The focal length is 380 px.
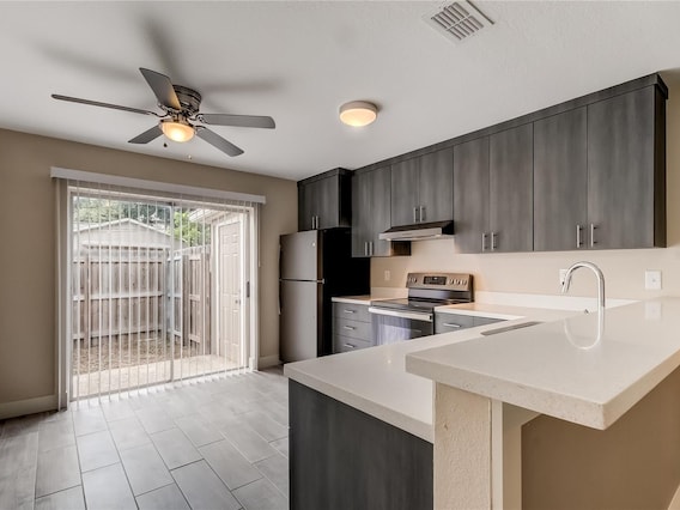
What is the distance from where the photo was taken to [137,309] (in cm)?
370

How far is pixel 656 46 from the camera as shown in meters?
1.97

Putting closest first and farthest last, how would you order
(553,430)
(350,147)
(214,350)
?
1. (553,430)
2. (350,147)
3. (214,350)

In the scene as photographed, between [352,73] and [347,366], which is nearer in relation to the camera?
[347,366]

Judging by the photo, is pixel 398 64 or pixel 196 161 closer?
pixel 398 64

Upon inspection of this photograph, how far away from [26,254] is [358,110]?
3.05 m

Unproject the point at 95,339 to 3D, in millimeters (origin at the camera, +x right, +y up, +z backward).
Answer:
(-2269, -781, -3470)

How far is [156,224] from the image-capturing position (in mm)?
3858

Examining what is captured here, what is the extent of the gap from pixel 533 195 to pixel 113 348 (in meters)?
3.91

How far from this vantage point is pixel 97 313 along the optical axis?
11.4 feet

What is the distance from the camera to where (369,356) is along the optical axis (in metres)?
1.46

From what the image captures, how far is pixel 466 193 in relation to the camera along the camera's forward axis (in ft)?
10.9

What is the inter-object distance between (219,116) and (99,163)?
75.6 inches

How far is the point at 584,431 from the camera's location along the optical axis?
105 cm

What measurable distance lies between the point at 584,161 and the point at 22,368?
15.4 feet

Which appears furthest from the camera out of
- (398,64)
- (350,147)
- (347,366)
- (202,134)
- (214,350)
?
(214,350)

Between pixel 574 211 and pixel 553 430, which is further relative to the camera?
pixel 574 211

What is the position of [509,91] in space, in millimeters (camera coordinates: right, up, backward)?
(1107, 1069, -2487)

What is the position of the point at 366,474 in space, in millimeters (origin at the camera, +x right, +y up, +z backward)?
(75, -618, -1064)

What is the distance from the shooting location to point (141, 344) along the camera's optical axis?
373cm

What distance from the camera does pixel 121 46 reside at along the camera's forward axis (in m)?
1.94

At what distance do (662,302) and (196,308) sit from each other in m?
3.94

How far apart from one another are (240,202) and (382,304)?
2070 millimetres
